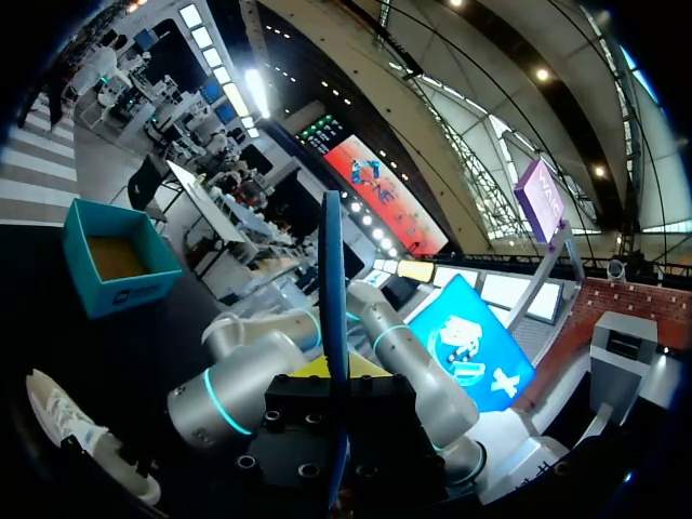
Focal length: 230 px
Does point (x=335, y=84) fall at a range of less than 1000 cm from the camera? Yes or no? yes
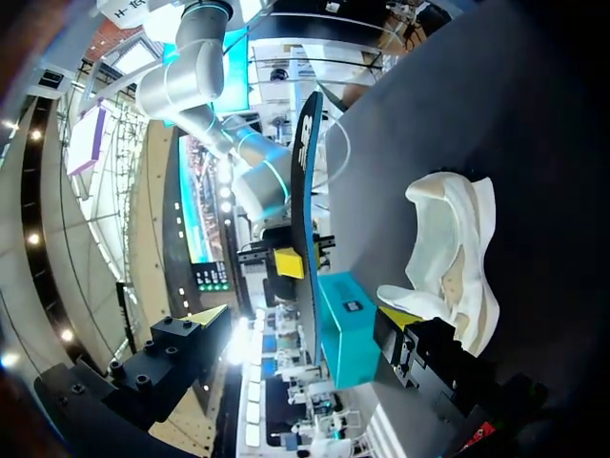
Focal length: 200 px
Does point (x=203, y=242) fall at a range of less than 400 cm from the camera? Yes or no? no
